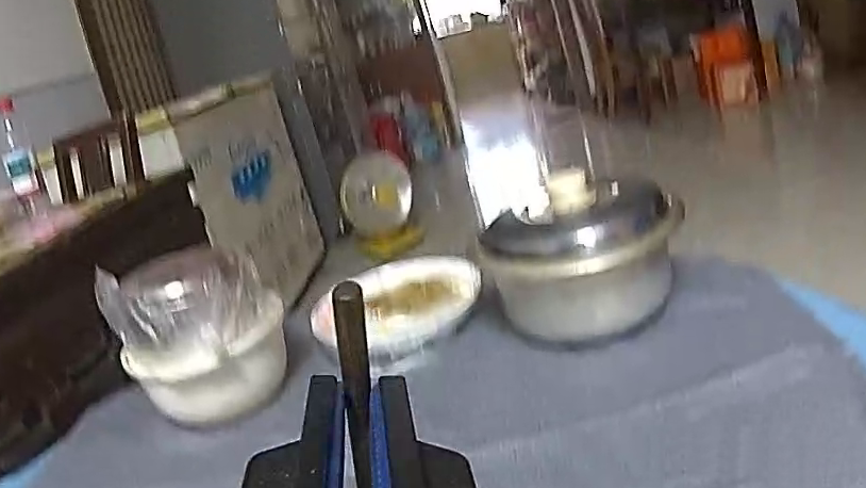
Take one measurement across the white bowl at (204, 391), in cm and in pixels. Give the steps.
True span: about 15.4 cm
Edges: (148, 396), (286, 344)
Span in the image = sqrt((286 - 148)^2 + (396 - 344)^2) = 147 px
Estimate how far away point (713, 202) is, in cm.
230.5
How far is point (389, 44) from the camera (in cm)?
479.0
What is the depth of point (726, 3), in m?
3.550
